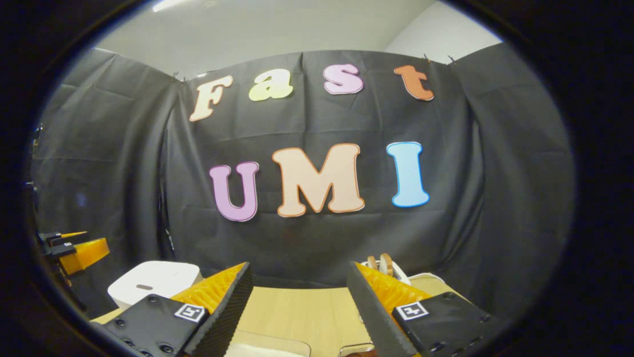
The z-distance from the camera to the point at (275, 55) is 91.6 cm.
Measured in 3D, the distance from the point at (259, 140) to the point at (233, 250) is 63.7 cm.
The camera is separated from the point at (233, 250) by 78.8 cm.
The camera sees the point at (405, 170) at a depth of 78.2 cm.
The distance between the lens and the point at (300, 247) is 77.9 cm.
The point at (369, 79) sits 86.6 cm from the camera.
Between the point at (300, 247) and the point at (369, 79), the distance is 105.5 cm.
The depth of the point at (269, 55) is 94.5 cm.
